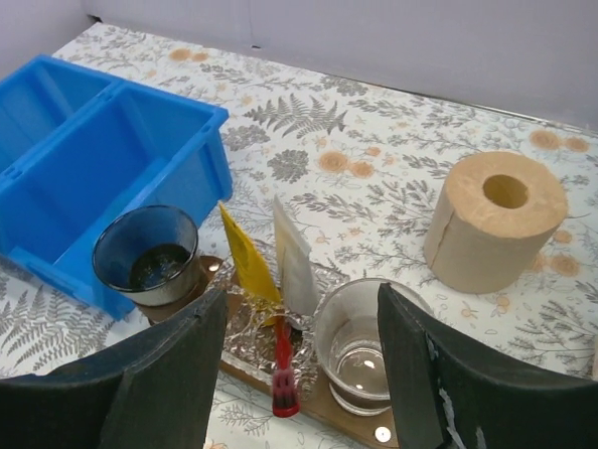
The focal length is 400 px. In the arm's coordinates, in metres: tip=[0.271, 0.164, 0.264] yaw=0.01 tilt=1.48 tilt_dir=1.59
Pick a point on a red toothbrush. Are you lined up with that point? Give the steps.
Red toothbrush: at (286, 405)
Where the gripper would land if lowered straight down: (322, 421)
Offset right in the image ≈ -0.013 m
Offset up in the image ≈ -0.023 m (measured parallel to the ground, though from here the point appears above the landing spot)
Image right, in the arm's axes = (cos(yaw), sin(yaw)) = (cos(0.01), sin(0.01)) = (1.000, 0.010)
Image up, in the arm's axes = (-sin(yaw), cos(yaw)) = (-0.010, 1.000)
Move = offset right × image right + offset up × image up = -0.013 × (1.000, 0.010) + (-0.023) × (-0.010, 1.000) = (-0.013, -0.023) m
Target = tip + move = (0.271, 0.164) + (-0.013, -0.023) = (0.258, 0.141) m
Distance to move = √((-0.013)² + (-0.023)²) = 0.026 m
Lined up (within 0.02 m)? 0.026 ≥ 0.02, so no
